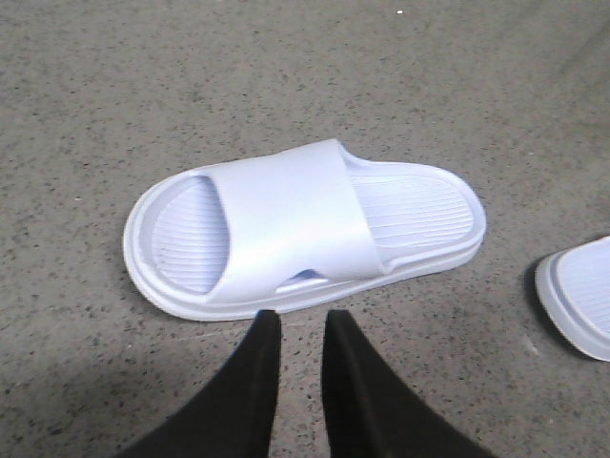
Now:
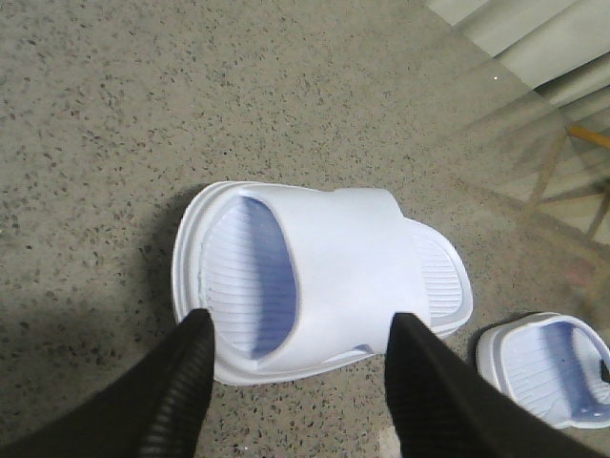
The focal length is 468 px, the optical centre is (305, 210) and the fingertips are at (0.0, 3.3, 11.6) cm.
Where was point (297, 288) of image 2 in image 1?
[231, 234]
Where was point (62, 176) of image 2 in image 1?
[59, 196]
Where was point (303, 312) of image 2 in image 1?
[232, 252]
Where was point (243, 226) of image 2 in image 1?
[201, 200]
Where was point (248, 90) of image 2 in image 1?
[221, 98]
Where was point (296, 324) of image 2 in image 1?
[228, 261]
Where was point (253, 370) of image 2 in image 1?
[203, 303]
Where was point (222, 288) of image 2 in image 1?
[181, 248]
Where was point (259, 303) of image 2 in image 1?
[220, 255]
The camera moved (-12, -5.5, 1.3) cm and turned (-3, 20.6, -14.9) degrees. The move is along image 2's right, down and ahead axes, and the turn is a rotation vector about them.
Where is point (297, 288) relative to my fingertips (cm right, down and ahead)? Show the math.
Same point in image 1: (231, 234)
Lens distortion: small
With the camera's turn undone = (231, 234) rotated by (3, -20.6, 14.9) degrees = (40, 165)
Parallax in x = 40 - 297 = -257 px
Pixels from centre = 40 - 305 = -265 px
Depth = (focal length · move right - pixels from centre · move ahead) / parallax = (468 · (-12) - (-265) · 1.3) / (-257) = (-5616 - (-344.5)) / (-257) = -5271.5 / (-257) = 20.5 cm
Right of the camera = (x - centre x) · depth / focal length = (297 - 305) · 20.5 / 468 = -0.4 cm
Down from the camera = (y - centre y) · depth / focal length = (288 - 210) · 20.5 / 468 = 3.4 cm
Offset = (right, down, depth) - fingertips = (-0.4, 3.4, 20.5) - (0.0, 3.3, 11.6) = (-0.4, 0.1, 8.9) cm
Would the fingertips close on that exact spot? no
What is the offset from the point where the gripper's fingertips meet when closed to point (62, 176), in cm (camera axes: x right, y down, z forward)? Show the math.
Same point in image 1: (59, 196)
Lens distortion: small
With the camera's turn undone = (59, 196) rotated by (3, -20.6, 14.9) degrees = (-200, 52)
Parallax in x = -200 - 62 = -262 px
Pixels from centre = -200 - 305 = -505 px
Depth = (focal length · move right - pixels from centre · move ahead) / parallax = (468 · (-12) - (-505) · 1.3) / (-262) = (-5616 - (-656.5)) / (-262) = -4959.5 / (-262) = 18.9 cm
Right of the camera = (x - centre x) · depth / focal length = (62 - 305) · 18.9 / 468 = -9.8 cm
Down from the camera = (y - centre y) · depth / focal length = (176 - 210) · 18.9 / 468 = -1.4 cm
Offset = (right, down, depth) - fingertips = (-9.8, -1.4, 18.9) - (0.0, 3.3, 11.6) = (-9.8, -4.7, 7.3) cm
Would the fingertips close on that exact spot? no
